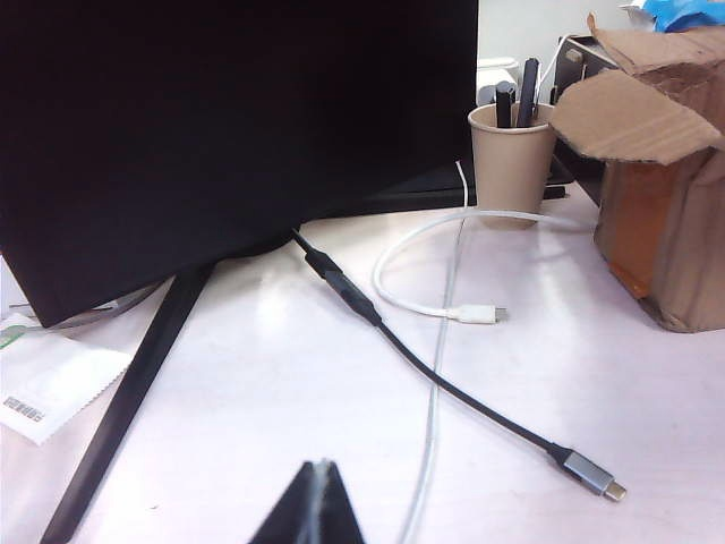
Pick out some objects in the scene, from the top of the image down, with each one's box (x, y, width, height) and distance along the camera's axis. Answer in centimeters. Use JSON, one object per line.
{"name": "black monitor", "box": [0, 0, 478, 326], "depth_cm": 30.0}
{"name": "brown cardboard box", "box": [551, 17, 174, 315], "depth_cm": 26.4}
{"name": "black pen", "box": [517, 58, 22, 70], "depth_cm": 42.3}
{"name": "black pen", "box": [495, 80, 20, 49], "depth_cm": 39.6}
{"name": "brown paper cup", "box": [468, 104, 88, 125], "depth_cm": 41.3}
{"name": "black usb-c cable", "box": [292, 230, 334, 272], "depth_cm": 23.6}
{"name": "white plastic packet", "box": [0, 314, 131, 131], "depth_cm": 33.3}

